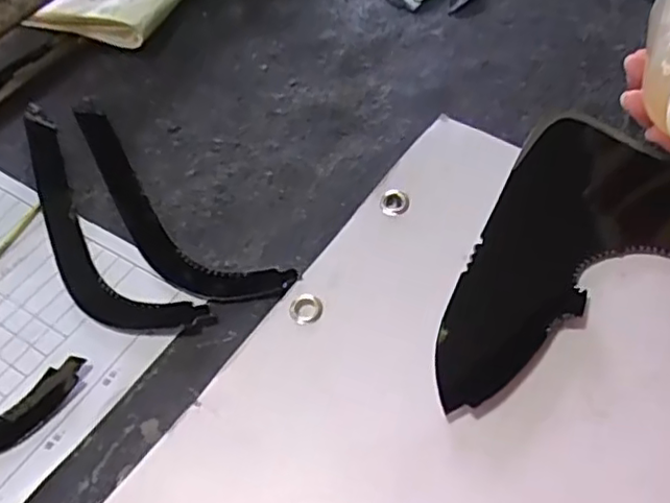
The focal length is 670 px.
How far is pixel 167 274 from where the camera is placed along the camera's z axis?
0.364m

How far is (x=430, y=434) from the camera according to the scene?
11.50 inches

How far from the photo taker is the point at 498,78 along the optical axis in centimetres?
42.0

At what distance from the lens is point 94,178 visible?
0.413 metres

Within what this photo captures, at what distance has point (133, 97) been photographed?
46.0cm

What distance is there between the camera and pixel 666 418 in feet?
0.934

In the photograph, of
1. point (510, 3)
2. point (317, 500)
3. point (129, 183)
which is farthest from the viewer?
point (510, 3)

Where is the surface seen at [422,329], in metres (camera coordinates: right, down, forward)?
(0.043, 0.038, 0.326)

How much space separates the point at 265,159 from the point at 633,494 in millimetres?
265

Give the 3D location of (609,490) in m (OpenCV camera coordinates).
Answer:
(0.115, 0.100, 0.270)

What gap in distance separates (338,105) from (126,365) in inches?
7.80

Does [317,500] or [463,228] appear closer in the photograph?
[317,500]

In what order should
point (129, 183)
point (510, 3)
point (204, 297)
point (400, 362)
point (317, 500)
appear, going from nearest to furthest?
1. point (317, 500)
2. point (400, 362)
3. point (204, 297)
4. point (129, 183)
5. point (510, 3)

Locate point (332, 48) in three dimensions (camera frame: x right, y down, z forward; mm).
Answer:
(-1, -139, 462)

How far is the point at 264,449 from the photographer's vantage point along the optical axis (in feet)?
0.978

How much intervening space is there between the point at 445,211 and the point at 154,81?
225 mm

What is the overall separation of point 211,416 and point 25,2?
309mm

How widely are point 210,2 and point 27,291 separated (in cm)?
26.2

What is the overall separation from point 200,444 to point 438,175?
0.192m

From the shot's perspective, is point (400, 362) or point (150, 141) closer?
point (400, 362)

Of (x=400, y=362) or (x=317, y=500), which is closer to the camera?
(x=317, y=500)

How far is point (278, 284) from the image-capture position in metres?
0.351

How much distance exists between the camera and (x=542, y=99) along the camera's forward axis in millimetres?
407
